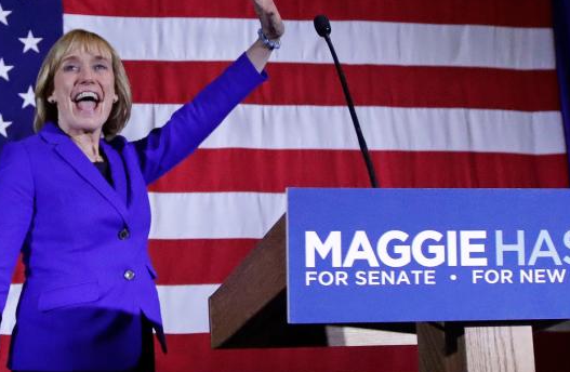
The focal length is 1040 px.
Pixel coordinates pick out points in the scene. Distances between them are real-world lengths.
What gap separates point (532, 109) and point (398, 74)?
477 mm

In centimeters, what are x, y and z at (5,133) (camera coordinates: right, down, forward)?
(-86, -16, 323)

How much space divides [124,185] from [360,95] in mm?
1640

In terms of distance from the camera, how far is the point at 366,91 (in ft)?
11.2

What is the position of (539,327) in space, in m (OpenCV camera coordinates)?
(0.31, 0.17, 1.28)

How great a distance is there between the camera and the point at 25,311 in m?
1.73

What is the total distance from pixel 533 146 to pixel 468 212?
103 inches

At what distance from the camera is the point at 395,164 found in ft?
11.1

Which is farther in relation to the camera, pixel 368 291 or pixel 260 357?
pixel 260 357

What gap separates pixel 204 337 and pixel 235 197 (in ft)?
1.48

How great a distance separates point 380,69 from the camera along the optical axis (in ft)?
11.3

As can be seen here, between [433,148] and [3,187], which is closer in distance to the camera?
[3,187]

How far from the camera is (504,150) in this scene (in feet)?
11.4

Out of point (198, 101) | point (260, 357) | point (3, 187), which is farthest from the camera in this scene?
point (260, 357)

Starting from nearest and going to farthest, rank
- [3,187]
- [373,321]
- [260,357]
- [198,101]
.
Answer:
[373,321] < [3,187] < [198,101] < [260,357]

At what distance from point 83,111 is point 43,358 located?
50 centimetres

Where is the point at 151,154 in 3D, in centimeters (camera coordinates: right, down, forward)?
(-26, -6, 207)

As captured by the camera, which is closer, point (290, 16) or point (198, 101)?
point (198, 101)

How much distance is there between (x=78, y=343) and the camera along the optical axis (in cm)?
168

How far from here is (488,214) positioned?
3.22ft

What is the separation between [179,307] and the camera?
318 cm

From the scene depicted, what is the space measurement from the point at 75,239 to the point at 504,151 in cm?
204

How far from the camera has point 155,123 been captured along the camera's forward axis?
3294 mm
